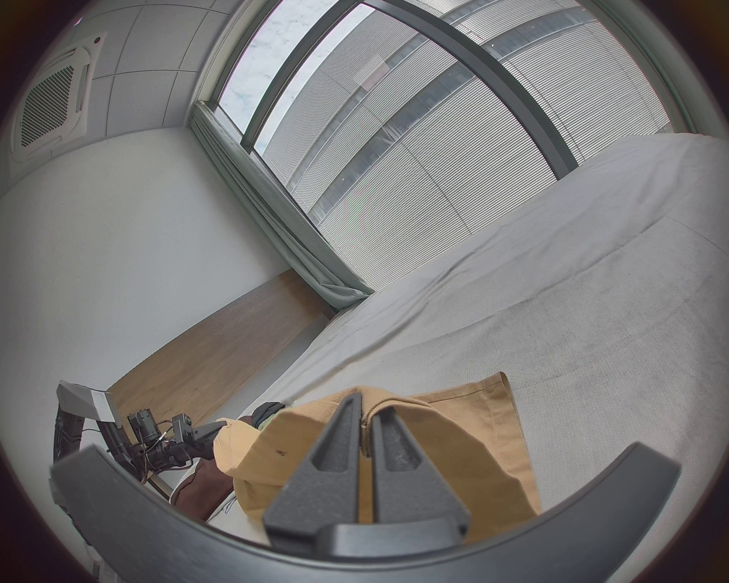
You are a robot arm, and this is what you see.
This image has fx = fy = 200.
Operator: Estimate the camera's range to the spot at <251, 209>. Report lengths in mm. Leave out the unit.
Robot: 1236
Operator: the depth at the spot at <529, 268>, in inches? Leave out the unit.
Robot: 11.8
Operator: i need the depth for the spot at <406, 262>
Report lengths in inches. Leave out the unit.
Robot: 44.1
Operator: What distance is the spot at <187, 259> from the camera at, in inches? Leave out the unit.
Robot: 35.7
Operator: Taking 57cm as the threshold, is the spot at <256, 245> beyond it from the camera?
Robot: Yes.
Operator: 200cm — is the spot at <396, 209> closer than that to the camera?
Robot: Yes.
